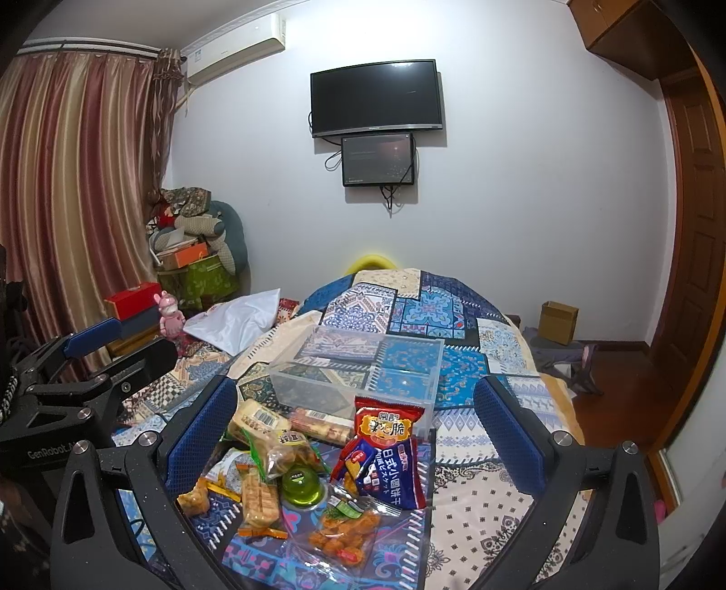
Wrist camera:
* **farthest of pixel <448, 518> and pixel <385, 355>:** pixel <385, 355>
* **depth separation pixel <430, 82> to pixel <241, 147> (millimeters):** 502
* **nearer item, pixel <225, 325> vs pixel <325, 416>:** pixel <325, 416>
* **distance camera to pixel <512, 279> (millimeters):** 1434
